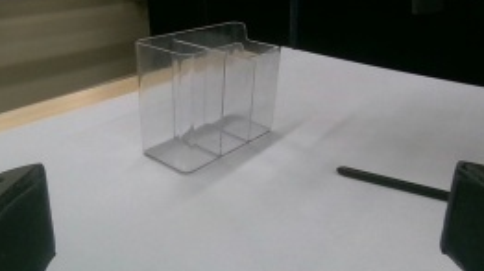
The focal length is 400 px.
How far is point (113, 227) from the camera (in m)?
0.271
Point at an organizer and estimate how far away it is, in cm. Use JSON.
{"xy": [207, 70], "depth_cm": 30.5}
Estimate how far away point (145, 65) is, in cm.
31.6
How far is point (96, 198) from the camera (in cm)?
30.1
